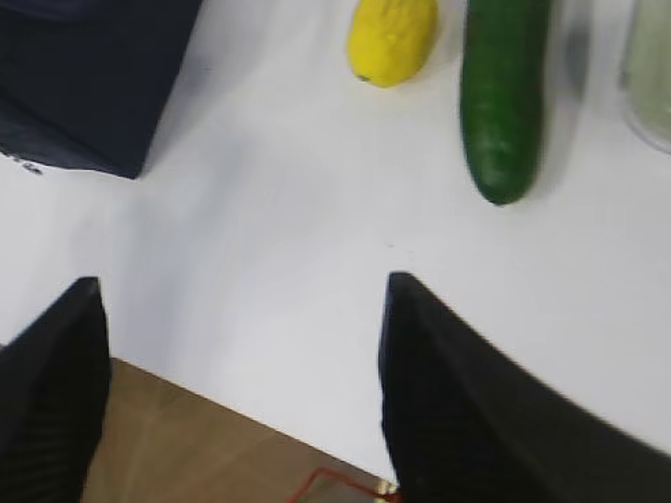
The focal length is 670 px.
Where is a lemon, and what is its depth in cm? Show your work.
Position in the image: (392, 30)
Edges: (353, 18), (433, 41)
Apparent size = sqrt((433 - 353)**2 + (41 - 18)**2) = 83 px
True size ~ 4.7 cm
Distance = focal length * true size / apparent size = 670 * 4.7 / 83 = 37.9 cm
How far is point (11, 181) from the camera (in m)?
0.60
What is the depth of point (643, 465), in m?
0.07
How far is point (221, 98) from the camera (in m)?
0.49
